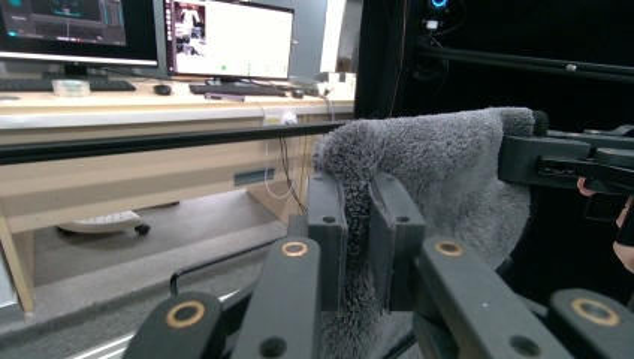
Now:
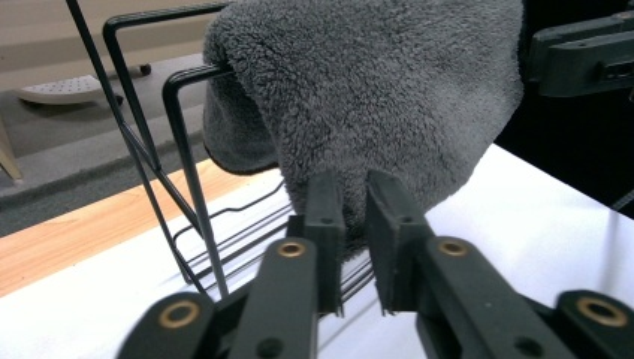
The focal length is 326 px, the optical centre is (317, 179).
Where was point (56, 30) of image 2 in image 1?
[108, 175]
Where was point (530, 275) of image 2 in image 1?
out of view
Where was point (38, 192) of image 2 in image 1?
[44, 327]
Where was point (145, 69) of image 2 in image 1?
[175, 203]
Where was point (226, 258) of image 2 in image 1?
out of view
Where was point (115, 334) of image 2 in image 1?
out of view
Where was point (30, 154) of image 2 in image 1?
[49, 284]
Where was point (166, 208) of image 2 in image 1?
out of view
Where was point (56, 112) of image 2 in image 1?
[84, 240]
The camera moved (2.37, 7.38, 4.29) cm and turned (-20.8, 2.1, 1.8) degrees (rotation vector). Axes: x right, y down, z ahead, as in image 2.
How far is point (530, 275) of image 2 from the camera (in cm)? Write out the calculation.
Same point in image 1: out of view, so can't triangulate
Depth ≈ 36.9 cm
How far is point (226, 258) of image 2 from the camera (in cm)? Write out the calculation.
Same point in image 1: out of view, so can't triangulate
Depth ≈ 34.8 cm
